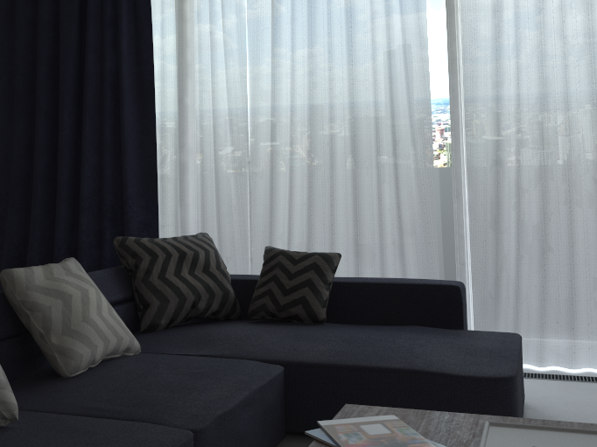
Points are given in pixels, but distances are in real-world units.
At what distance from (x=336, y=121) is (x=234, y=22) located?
0.91 m

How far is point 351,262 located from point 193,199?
3.51 feet

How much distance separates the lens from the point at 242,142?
185 inches

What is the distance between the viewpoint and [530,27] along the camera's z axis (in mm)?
4162

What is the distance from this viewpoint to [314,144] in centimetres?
454

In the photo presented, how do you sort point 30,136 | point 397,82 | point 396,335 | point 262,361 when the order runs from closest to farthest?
1. point 262,361
2. point 396,335
3. point 397,82
4. point 30,136

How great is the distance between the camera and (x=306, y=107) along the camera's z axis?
457cm

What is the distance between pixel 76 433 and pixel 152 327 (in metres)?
1.43

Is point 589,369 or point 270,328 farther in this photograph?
point 589,369

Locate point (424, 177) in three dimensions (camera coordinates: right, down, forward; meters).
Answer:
(0.71, -0.26, 4.39)

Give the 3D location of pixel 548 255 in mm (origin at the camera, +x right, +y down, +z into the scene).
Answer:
(1299, 160, 4154)

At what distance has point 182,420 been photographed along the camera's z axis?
7.81 ft

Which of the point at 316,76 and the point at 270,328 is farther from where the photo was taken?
the point at 316,76

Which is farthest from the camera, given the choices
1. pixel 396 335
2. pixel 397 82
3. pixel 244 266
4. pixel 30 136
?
pixel 30 136

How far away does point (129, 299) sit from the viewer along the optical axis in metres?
3.74

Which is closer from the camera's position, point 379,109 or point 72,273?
point 72,273

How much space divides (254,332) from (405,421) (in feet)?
4.42

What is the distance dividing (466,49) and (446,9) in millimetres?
316

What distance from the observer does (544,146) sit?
411 centimetres

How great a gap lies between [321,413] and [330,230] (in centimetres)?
163

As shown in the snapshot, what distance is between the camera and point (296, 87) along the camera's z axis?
459cm

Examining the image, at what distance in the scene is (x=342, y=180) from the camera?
4.56 metres

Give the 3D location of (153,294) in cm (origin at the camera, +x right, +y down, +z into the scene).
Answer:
(-68, 33, 367)
